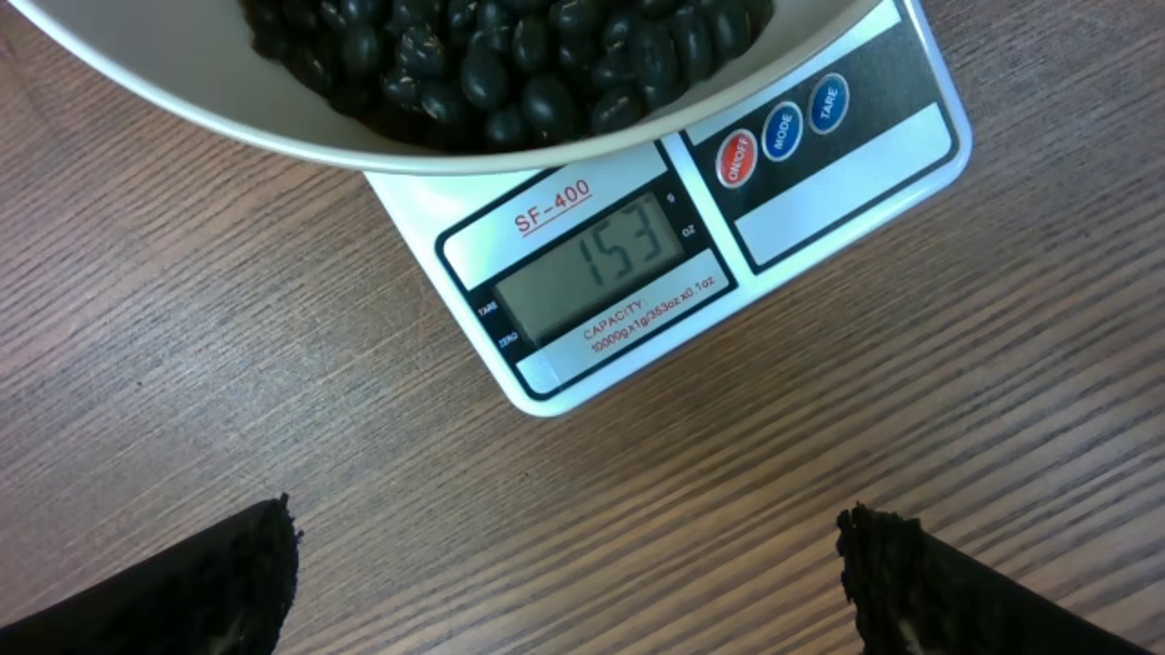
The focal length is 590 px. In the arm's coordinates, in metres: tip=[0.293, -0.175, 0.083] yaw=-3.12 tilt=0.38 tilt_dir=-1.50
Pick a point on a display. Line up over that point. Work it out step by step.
Display: at (576, 279)
Where the gripper would land: (587, 411)
Gap right in the picture ≈ -0.003 m
Gap up in the picture ≈ 0.042 m
Picture right, in the arm's axes = (cos(yaw), sin(yaw)) = (cos(-3.12), sin(-3.12)) = (-1.000, -0.022)
Picture up, in the arm's axes = (-sin(yaw), cos(yaw)) = (0.022, -1.000)
Move = gap right · picture right + gap up · picture up = -0.003 · (-1.000, -0.022) + 0.042 · (0.022, -1.000) = (0.004, -0.042) m
Target = tip + move = (0.293, -0.175) + (0.004, -0.042) = (0.297, -0.217) m
Distance to move = √(0.004² + (-0.042)²) = 0.042 m
Lined up before moving (within 0.02 m)? 0.042 ≥ 0.02, so no
